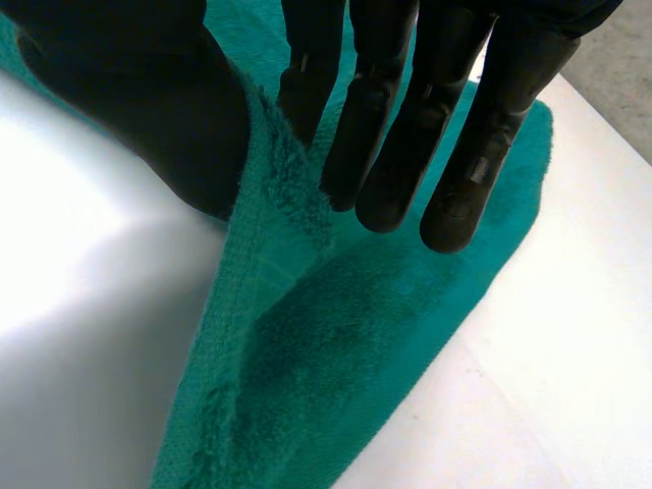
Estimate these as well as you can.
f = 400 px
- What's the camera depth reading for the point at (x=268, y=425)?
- 13.5 cm
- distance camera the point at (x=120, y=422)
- 12.9 cm
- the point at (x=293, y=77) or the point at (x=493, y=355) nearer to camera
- the point at (x=293, y=77)
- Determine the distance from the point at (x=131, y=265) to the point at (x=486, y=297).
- 18.7 cm
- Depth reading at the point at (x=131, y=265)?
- 15.3 cm
